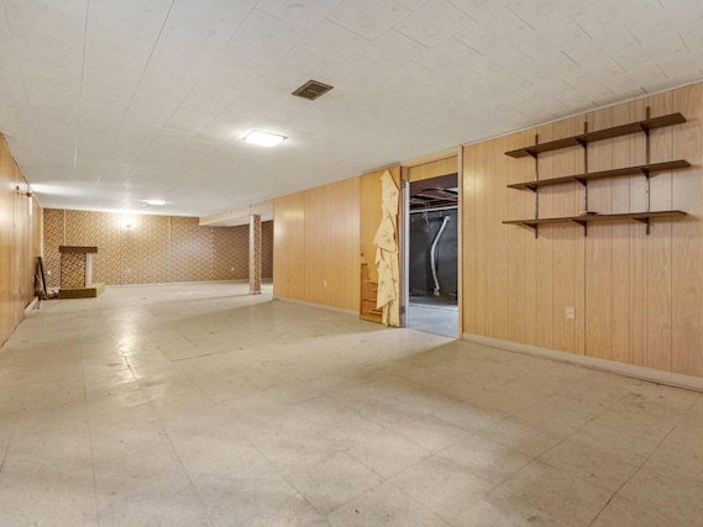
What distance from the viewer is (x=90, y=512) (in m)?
1.55

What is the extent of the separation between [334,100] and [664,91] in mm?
2892

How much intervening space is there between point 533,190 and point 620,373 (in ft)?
6.62

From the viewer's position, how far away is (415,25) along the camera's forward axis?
2.26 metres

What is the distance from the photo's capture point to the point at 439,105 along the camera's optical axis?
3483mm

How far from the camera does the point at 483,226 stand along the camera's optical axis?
452 centimetres

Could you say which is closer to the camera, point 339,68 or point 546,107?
point 339,68

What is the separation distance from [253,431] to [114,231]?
506 inches

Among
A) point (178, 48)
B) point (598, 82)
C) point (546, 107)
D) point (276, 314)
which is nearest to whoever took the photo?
point (178, 48)

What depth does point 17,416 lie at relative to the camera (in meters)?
2.51

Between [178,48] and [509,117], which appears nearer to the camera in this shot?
[178,48]

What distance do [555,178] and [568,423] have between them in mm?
2426

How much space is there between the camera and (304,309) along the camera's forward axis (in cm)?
755

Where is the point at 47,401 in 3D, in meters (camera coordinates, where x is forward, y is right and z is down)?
(2.77, -2.28, 1.04)

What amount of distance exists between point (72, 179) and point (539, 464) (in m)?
8.67

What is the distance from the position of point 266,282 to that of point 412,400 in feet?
42.3

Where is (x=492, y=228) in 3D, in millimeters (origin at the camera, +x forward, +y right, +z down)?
(4430, 1728, -424)

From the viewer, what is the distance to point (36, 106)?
11.8 ft

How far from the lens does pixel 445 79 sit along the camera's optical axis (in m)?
2.96

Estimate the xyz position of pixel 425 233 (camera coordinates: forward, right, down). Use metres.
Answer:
(9.80, 2.01, -0.80)

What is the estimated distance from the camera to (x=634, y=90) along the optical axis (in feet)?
10.2

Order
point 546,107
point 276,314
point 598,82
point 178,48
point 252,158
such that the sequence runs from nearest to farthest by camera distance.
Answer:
point 178,48 < point 598,82 < point 546,107 < point 252,158 < point 276,314

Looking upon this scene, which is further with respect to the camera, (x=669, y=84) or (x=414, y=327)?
(x=414, y=327)
